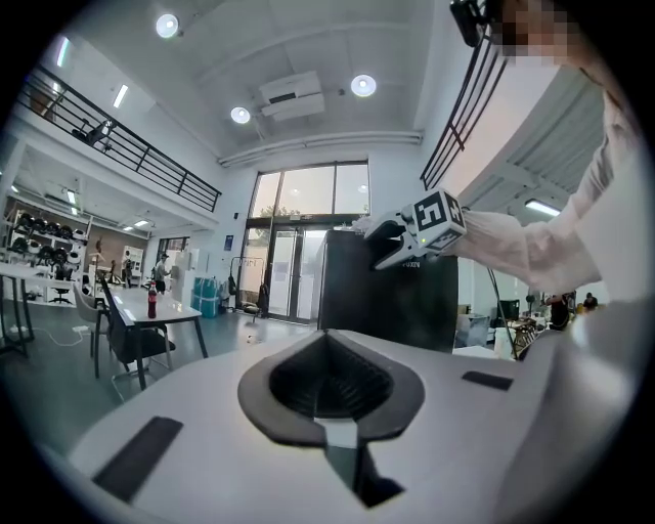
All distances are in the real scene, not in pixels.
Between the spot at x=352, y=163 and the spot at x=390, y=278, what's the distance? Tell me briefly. Looks like 4.66 metres.
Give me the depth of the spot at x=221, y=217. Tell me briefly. Maybe 4.16 metres.
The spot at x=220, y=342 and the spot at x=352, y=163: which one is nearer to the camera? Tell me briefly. The spot at x=220, y=342 is closer.
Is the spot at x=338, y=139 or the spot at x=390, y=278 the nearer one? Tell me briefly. The spot at x=390, y=278, it seems.
